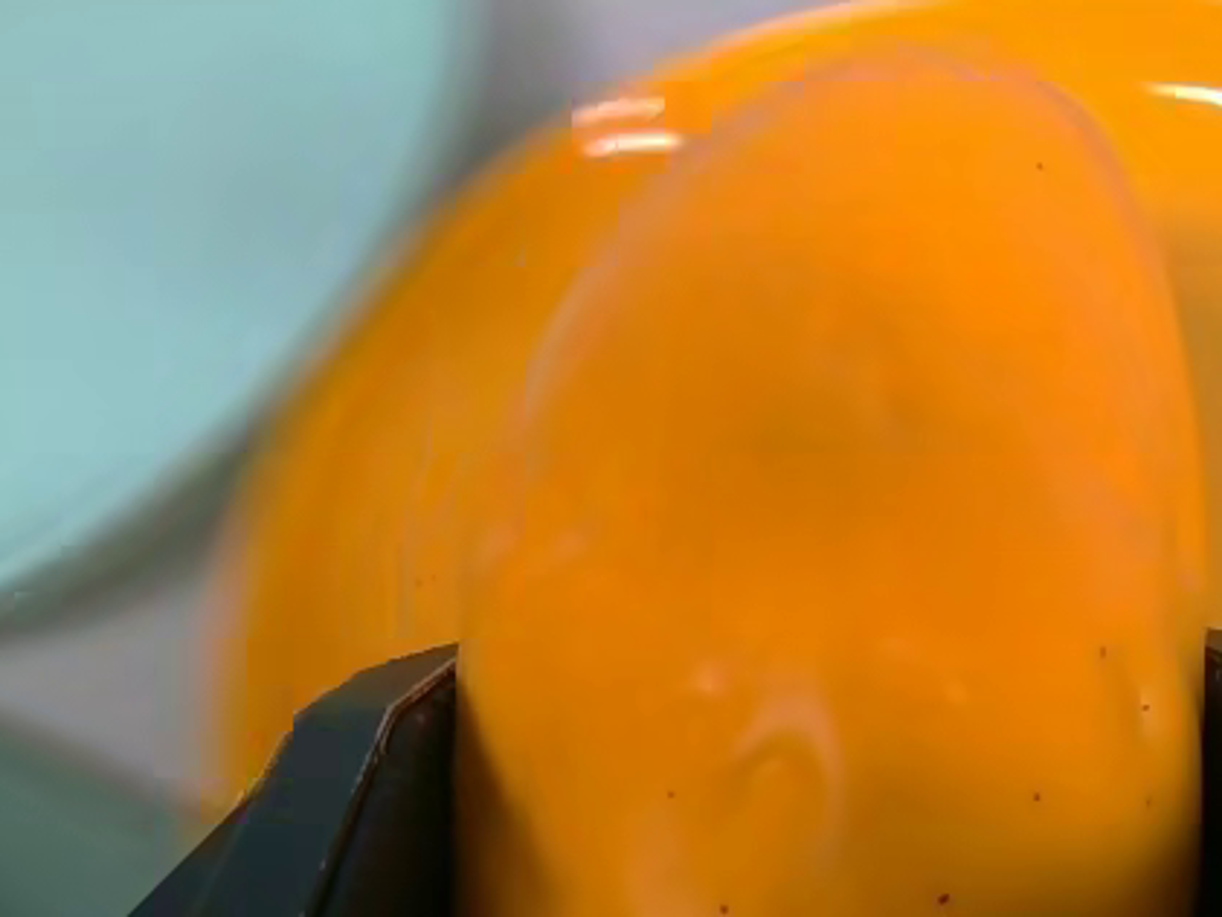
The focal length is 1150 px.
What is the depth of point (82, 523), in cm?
16.8
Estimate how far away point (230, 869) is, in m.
0.06
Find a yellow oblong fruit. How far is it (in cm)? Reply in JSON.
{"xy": [831, 651], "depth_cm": 7.1}
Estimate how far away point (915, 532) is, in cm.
7.3
